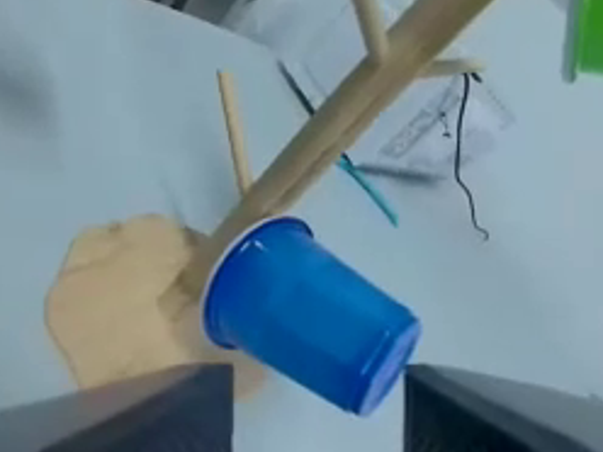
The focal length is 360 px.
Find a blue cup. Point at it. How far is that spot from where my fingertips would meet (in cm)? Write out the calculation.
Where the fingertips would meet: at (292, 352), depth ~ 10.7 cm
Blue cup: at (283, 304), depth ~ 13.8 cm
Forward = object depth - fingertip depth = 13.8 - 10.7 = 3.1 cm
Right of the fingertips ~ -0.6 cm
Down from the fingertips ~ -0.5 cm
Straight-line distance = sqrt(forward**2 + right**2 + down**2) = sqrt(3.1**2 + (-0.6)**2 + (-0.5)**2) = 3.2 cm
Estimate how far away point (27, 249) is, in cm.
19.7
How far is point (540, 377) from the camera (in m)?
0.56
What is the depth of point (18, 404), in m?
0.14
